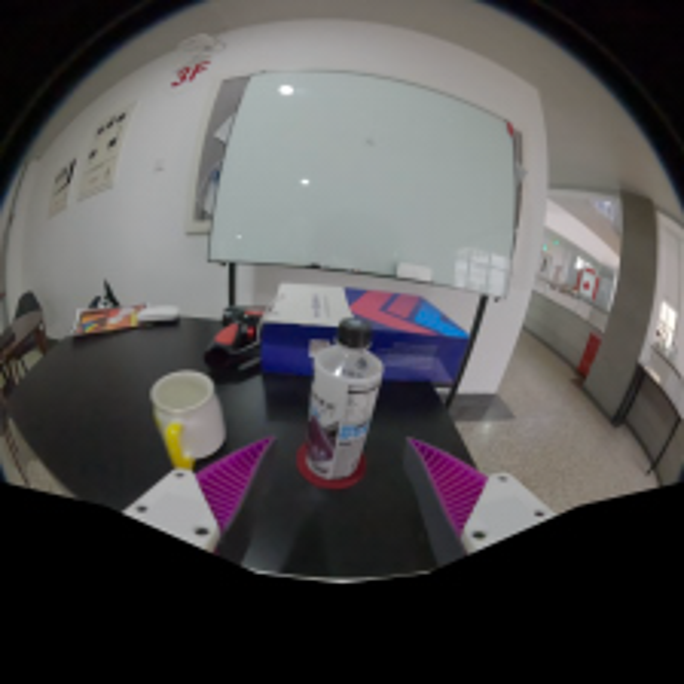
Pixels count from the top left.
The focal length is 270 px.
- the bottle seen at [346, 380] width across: 5.8 cm
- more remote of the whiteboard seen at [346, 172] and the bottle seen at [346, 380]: the whiteboard
